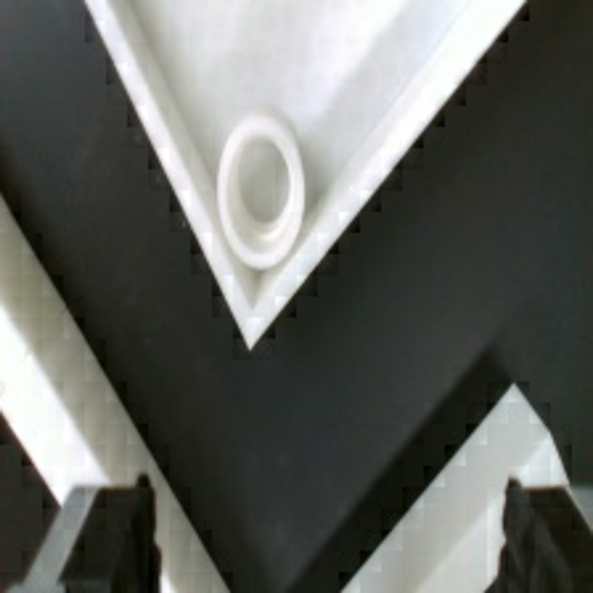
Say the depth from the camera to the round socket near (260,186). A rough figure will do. 18cm.
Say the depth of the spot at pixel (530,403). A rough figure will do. 20cm.
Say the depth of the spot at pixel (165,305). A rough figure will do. 19cm.
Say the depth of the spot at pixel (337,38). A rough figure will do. 17cm.
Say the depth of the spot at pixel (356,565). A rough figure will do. 21cm.
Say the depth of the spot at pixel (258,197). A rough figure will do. 18cm.
